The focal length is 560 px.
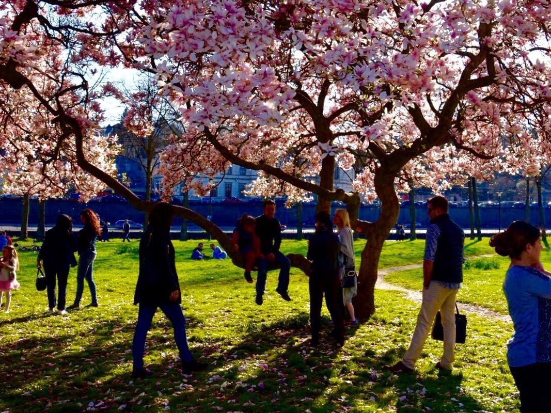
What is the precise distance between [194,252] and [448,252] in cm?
1910

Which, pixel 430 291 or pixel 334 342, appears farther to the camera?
pixel 334 342

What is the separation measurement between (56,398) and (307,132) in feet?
34.4

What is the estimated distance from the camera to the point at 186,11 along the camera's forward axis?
6.23 meters

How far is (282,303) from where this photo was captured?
43.5ft

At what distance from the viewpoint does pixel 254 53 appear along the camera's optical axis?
628cm

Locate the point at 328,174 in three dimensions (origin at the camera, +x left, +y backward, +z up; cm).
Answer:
(-108, -1158, 65)

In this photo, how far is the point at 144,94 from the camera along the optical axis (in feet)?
42.8

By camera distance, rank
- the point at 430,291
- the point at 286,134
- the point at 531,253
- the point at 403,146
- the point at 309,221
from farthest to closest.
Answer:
the point at 309,221
the point at 286,134
the point at 403,146
the point at 430,291
the point at 531,253

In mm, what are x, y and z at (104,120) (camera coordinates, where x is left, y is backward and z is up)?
(4591, -15128, 2302)

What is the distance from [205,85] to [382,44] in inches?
93.6

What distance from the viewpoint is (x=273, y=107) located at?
20.2 ft

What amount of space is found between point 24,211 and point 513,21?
31.5 m

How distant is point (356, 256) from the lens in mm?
29615

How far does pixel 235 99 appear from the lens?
6.04 metres

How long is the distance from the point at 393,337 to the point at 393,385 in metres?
2.88

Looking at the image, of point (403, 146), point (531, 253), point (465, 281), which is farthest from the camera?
point (465, 281)

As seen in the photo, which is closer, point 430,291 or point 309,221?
point 430,291

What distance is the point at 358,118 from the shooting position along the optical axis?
531 inches

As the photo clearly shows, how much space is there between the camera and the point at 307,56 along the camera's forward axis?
7526mm

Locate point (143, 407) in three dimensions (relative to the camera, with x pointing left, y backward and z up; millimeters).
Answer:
(1345, -5745, -2041)

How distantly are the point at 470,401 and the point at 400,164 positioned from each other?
16.3 feet

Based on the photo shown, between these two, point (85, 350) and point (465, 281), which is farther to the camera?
point (465, 281)
